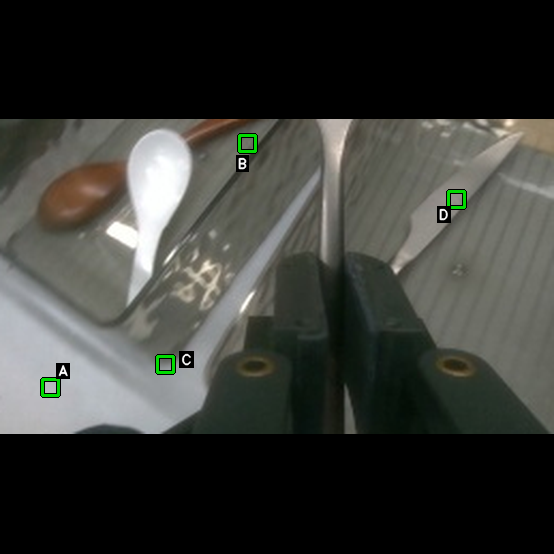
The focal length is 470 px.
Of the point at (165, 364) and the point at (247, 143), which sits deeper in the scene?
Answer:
the point at (247, 143)
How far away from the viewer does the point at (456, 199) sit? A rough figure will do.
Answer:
roughly 289 mm
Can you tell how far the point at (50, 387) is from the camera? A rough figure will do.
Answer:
roughly 272 mm
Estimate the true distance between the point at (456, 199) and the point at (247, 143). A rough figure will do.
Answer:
roughly 146 mm
